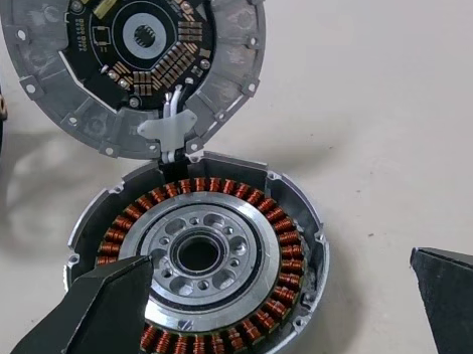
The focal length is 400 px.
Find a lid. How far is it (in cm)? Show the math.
Position in the image: (139, 66)
Edge pixels: (17, 71), (259, 71)
Size in pixels = 259 - 17 = 242 px
Real size: about 9.0 cm
Distance = focal length * real size / size in pixels = 400 * 9.0 / 242 = 14.9 cm
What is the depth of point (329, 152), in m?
0.215
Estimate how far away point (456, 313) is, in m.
0.083
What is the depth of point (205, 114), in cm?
16.6
